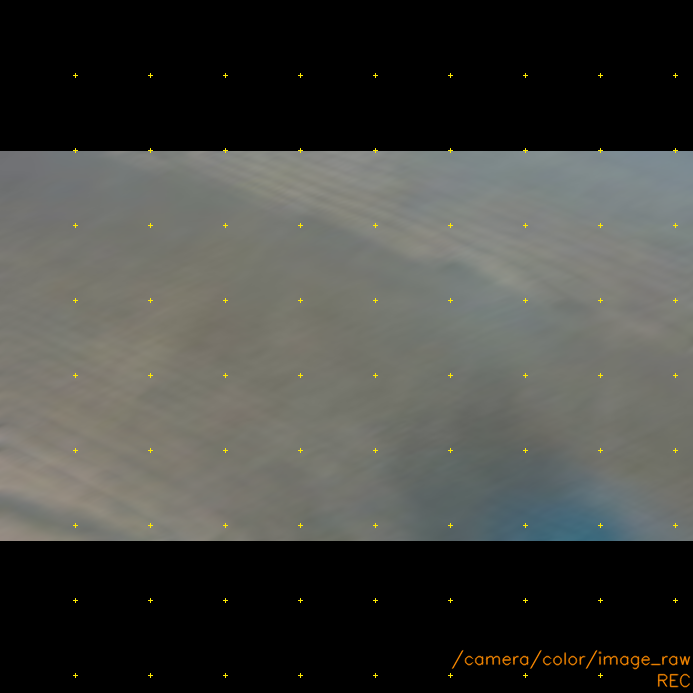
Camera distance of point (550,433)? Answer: 24.7 cm
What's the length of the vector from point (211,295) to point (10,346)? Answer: 8.3 cm
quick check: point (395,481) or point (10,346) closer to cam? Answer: point (395,481)
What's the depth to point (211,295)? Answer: 29.2 cm
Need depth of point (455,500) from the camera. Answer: 22.6 cm
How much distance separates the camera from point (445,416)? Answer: 25.2 cm
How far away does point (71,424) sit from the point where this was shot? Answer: 24.4 cm
